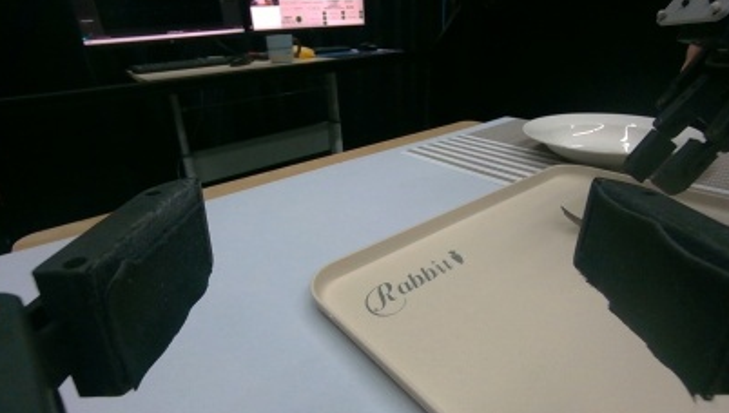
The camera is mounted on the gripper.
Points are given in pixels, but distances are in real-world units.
### How far are point 311,393 and point 240,31 from each other? Tell me briefly.
The estimated distance from point 240,31 to point 311,393 is 171.1 cm.

### How far are point 361,133 and point 300,288 from each other? Tell me briefly.
The estimated distance from point 300,288 to point 361,133 is 192.2 cm.

### How far are point 229,198 and point 495,196 from each other? Tell me briefly.
The estimated distance from point 495,196 to point 229,198 is 31.7 cm.

### How far does the camera sit from point 428,207? Tell me briefly.
The range from the camera to point 428,207 is 43.3 cm.

### From the camera's point of view, is point 495,196 or point 300,288 farther away? Answer in a sentence.
Seen from the camera, of point 300,288 and point 495,196 the further one is point 495,196.

### From the camera, how far is point 311,393? Answer in a sentence.
From the viewpoint of this photo, point 311,393 is 22.1 cm away.

### Estimate depth: point 229,198. Tell me briefly.
The camera is separated from point 229,198 by 49.0 cm.

### What's the z-distance of point 361,133 from the camera? Answer in a sentence.
Relative to the camera, point 361,133 sits at a depth of 217.5 cm.

